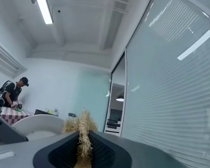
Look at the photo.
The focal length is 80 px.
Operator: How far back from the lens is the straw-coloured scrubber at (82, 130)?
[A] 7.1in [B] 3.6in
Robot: B
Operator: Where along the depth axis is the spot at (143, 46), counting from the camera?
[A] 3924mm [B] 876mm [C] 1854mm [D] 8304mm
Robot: B
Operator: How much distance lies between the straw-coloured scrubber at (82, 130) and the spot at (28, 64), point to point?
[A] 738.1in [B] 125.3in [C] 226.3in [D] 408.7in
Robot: B
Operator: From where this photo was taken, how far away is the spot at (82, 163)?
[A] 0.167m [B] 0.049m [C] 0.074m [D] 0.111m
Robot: C
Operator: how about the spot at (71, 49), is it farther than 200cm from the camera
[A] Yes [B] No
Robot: A
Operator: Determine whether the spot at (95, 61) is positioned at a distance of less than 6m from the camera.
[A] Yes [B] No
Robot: A
